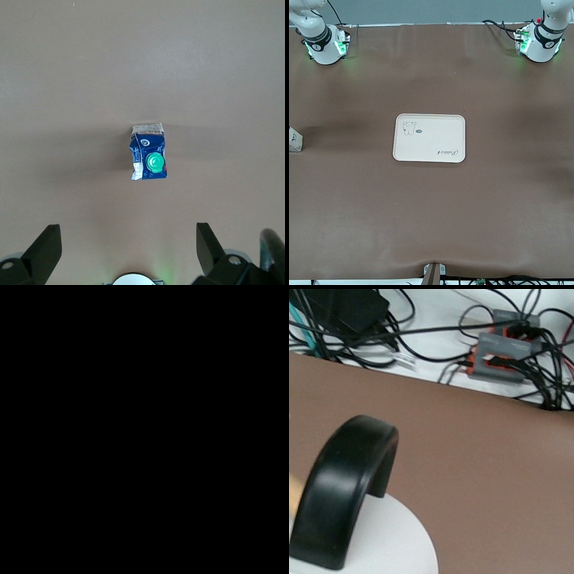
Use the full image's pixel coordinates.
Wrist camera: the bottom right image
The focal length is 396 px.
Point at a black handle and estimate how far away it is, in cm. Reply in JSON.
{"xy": [343, 492], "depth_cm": 10.0}
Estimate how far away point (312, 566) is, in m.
0.100
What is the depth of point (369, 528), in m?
0.129
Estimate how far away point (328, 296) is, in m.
0.526
